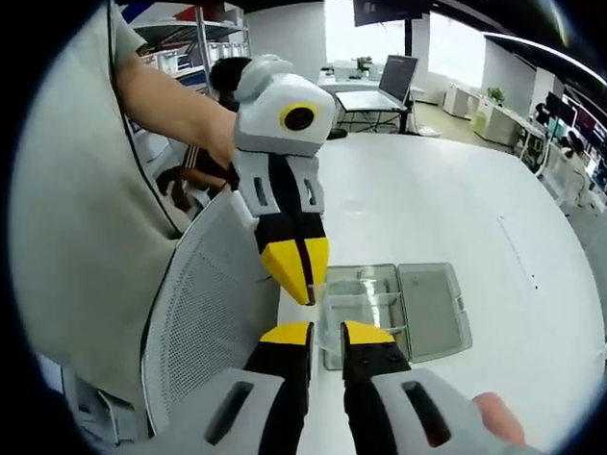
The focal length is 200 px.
Query: Point (196, 366) further away than point (331, 288)? Write 1 for yes and 0 for no.
Result: 0
Query: Compared with point (335, 297), is point (356, 79) farther from the camera? Write 1 for yes and 0 for no.
Result: 1
Query: Let me know the depth of point (452, 243). I need it in cm.
Result: 35.5
Query: Would you say point (449, 298) or point (331, 385) is farther from the camera?
Result: point (449, 298)
